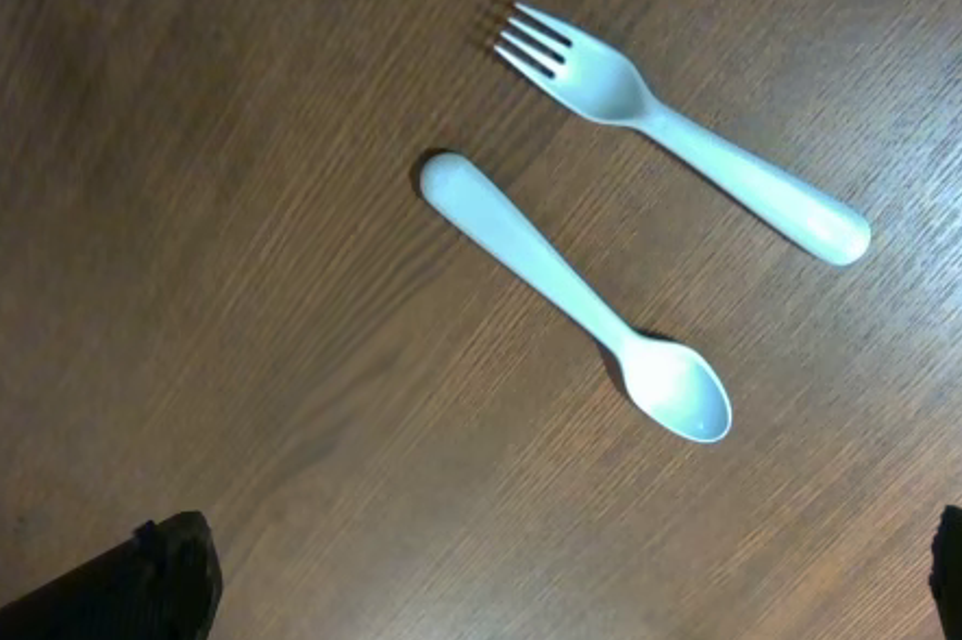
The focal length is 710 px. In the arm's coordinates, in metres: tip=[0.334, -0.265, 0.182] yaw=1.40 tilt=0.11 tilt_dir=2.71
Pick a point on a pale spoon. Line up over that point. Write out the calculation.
Pale spoon: at (575, 297)
Going straight down, the gripper lands at: (546, 226)
Offset right in the picture ≈ 0.011 m
Offset up in the picture ≈ -0.027 m
Picture right, in the arm's axes = (cos(yaw), sin(yaw)) = (cos(1.40), sin(1.40)) = (0.170, 0.985)
Picture up, in the arm's axes = (-sin(yaw), cos(yaw)) = (-0.985, 0.170)
Move = offset right × picture right + offset up × picture up = 0.011 × (0.170, 0.985) + (-0.027) × (-0.985, 0.170) = (0.028, 0.006) m
Target = tip + move = (0.334, -0.265) + (0.028, 0.006) = (0.362, -0.259) m
Length of the move = √(0.028² + 0.006²) = 0.029 m
Lined up to begin with (within 0.02 m)? 0.029 ≥ 0.02, so no
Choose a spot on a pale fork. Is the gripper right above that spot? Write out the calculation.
Pale fork: at (684, 133)
Going straight down, the gripper lands at: (546, 226)
Offset right in the picture ≈ 0.049 m
Offset up in the picture ≈ 0.037 m
Picture right, in the arm's axes = (cos(yaw), sin(yaw)) = (cos(1.40), sin(1.40)) = (0.170, 0.985)
Picture up, in the arm's axes = (-sin(yaw), cos(yaw)) = (-0.985, 0.170)
Move = offset right × picture right + offset up × picture up = 0.049 × (0.170, 0.985) + 0.037 × (-0.985, 0.170) = (-0.028, 0.055) m
Target = tip + move = (0.334, -0.265) + (-0.028, 0.055) = (0.306, -0.210) m
Length of the move = √((-0.028)² + 0.055²) = 0.062 m
Lined up (within 0.02 m)? 0.062 ≥ 0.02, so no
